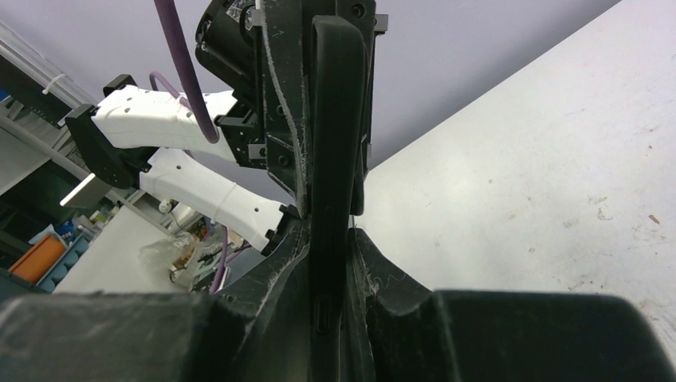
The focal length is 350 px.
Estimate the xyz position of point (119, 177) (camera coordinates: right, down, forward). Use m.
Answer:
(-0.282, -0.017, 0.450)

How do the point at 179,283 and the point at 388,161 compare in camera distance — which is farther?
the point at 179,283

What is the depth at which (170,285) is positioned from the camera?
2.782m

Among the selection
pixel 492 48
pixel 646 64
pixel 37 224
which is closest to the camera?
pixel 646 64

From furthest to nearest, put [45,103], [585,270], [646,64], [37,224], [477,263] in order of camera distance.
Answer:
[37,224]
[45,103]
[646,64]
[477,263]
[585,270]

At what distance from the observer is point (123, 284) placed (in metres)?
2.535

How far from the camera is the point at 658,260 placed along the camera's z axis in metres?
0.301

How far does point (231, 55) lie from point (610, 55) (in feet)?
1.800

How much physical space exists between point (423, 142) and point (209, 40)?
0.508 meters

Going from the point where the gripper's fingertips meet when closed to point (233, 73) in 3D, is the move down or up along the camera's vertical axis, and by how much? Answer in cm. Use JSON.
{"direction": "up", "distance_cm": 11.5}

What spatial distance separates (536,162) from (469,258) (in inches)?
6.42

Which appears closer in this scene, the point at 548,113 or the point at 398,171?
the point at 548,113

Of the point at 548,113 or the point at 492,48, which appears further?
the point at 492,48

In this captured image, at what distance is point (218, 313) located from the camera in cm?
3.6

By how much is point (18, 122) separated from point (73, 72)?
2.745 m

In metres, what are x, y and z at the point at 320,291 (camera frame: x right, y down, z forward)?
(-0.005, 0.034, 0.116)

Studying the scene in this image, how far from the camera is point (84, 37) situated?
62.9 centimetres

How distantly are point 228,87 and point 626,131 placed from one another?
25.09 inches

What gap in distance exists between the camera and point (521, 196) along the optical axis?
44.5cm

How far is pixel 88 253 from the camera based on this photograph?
248.1 cm

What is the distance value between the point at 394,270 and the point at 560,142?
0.474 metres

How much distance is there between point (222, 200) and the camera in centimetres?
48.4

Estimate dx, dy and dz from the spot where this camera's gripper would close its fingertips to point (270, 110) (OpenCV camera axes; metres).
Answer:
(-0.036, -0.066, 0.057)

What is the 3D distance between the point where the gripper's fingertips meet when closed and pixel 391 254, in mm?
407

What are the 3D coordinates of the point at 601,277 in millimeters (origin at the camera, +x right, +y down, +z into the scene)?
(251, 82, 323)

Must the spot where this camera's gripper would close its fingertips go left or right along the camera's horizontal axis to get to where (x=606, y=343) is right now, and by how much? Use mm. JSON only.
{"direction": "right", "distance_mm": 27}

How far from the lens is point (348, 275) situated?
0.352ft
